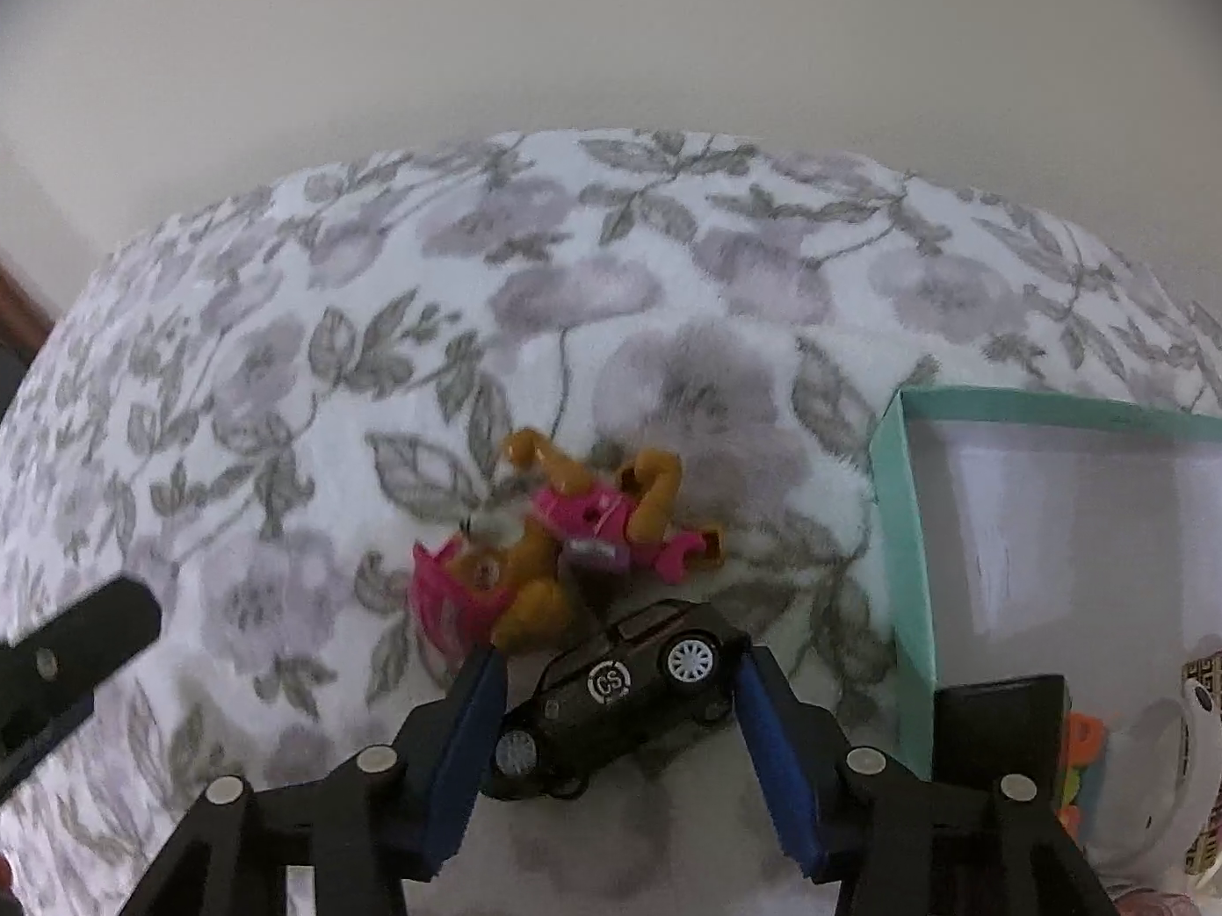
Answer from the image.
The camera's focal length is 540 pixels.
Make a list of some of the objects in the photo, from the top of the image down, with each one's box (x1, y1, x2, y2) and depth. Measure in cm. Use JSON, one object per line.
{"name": "pink and orange toy figure", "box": [503, 429, 723, 584], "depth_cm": 13.6}
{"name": "pink and orange toy figure", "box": [409, 523, 575, 669], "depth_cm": 12.1}
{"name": "black square object", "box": [933, 674, 1069, 803], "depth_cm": 8.3}

